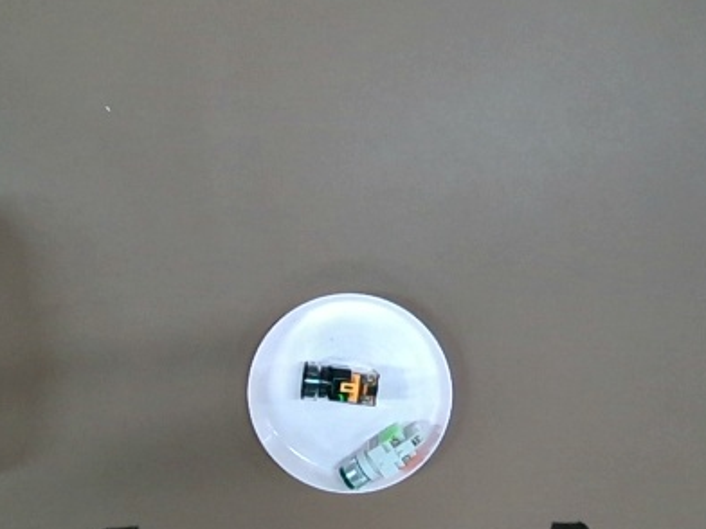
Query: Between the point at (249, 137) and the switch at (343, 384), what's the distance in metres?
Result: 0.235 m
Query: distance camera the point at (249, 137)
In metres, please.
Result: 0.634 m
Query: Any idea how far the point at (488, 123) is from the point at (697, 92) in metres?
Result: 0.188 m
